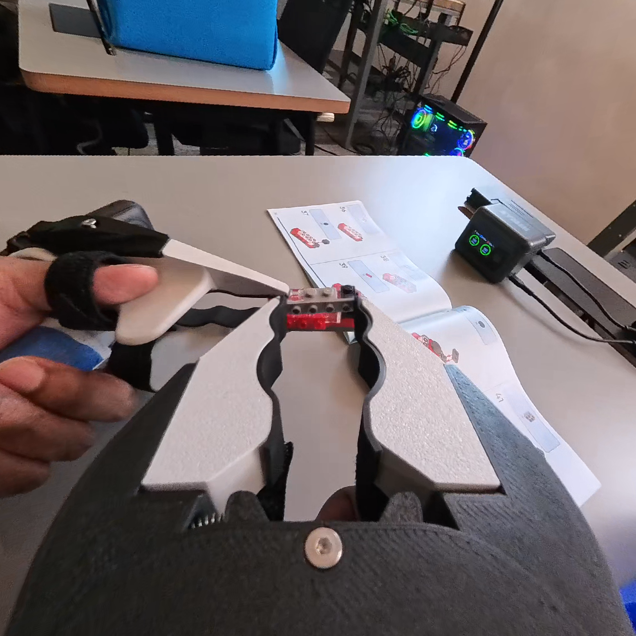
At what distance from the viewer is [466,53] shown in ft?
8.30

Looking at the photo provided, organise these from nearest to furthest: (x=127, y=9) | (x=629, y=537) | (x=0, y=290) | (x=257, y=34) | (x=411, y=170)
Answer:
(x=0, y=290), (x=629, y=537), (x=411, y=170), (x=127, y=9), (x=257, y=34)

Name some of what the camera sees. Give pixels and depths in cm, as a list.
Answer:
- open instruction booklet (371, 264): 34.0 cm
- grey tabletop (416, 183): 50.2 cm

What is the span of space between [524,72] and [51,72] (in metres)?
2.84

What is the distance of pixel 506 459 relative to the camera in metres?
0.07

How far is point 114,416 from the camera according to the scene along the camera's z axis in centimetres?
15.5

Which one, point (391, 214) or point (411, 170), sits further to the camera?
point (411, 170)

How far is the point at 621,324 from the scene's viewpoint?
1.151 feet

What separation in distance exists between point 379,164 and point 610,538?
0.51m

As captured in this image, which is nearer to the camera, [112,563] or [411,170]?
[112,563]

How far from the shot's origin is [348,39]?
2.97 m

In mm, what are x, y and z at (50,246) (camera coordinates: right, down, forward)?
(-132, -35, 162)

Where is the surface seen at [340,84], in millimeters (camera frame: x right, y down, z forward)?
(216, -2111, 2975)

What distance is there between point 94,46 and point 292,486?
107.9 centimetres

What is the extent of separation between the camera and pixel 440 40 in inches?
92.37

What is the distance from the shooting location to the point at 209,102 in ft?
2.58

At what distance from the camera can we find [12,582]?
0.14 metres

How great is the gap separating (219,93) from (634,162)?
7.941ft
